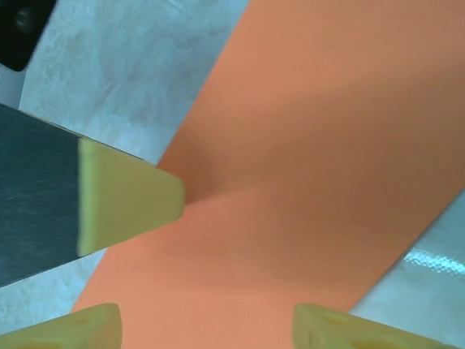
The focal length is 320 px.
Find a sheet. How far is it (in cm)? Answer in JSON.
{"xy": [295, 243], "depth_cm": 13.2}
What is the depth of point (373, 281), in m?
0.127
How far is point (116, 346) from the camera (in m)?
0.091
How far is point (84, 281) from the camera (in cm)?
29.0
